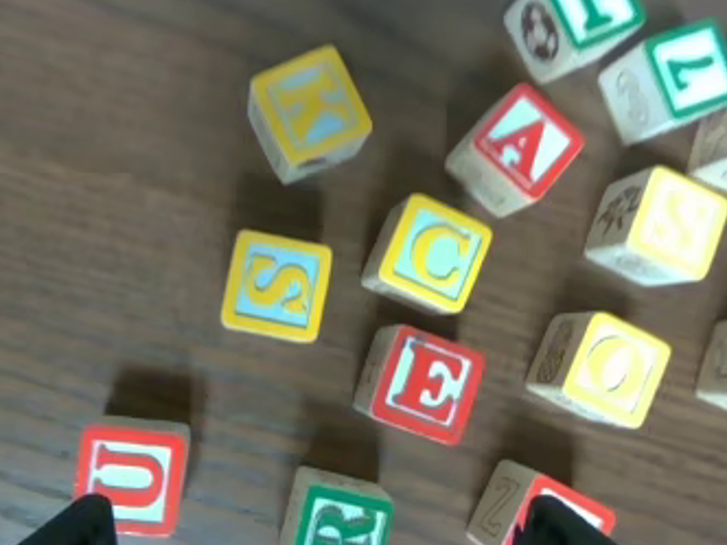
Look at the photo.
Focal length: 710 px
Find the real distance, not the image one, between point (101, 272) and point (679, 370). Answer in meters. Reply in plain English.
The estimated distance from point (679, 370) to point (101, 272) is 0.212 meters.
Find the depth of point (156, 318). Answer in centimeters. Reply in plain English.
The camera sees point (156, 318) at a depth of 23.6 centimeters.
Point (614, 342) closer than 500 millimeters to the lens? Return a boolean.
true
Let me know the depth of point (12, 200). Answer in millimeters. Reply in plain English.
The z-distance from the camera to point (12, 200) is 230 millimeters.
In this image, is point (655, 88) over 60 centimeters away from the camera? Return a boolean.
false
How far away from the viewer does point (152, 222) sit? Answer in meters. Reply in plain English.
The estimated depth of point (152, 222) from the camera is 0.239 meters.
